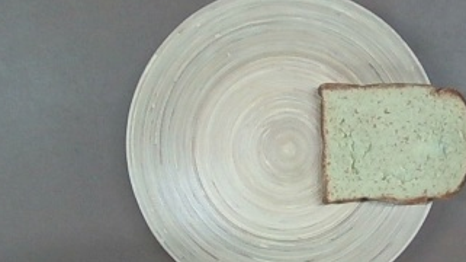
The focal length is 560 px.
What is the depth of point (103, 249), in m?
0.59
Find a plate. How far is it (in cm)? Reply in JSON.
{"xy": [225, 108], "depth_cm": 55.6}
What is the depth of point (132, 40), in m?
0.56
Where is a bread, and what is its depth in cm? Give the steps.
Pixel: (399, 140)
Endpoints: (397, 85), (397, 203)
Size in the image = 203 − 85 = 118 px
Physical size ≈ 10.8 cm
Distance from the camera = focal length × physical size ÷ size in the image = 560 × 10.8 ÷ 118 = 51.3 cm
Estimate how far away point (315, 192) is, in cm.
57.2
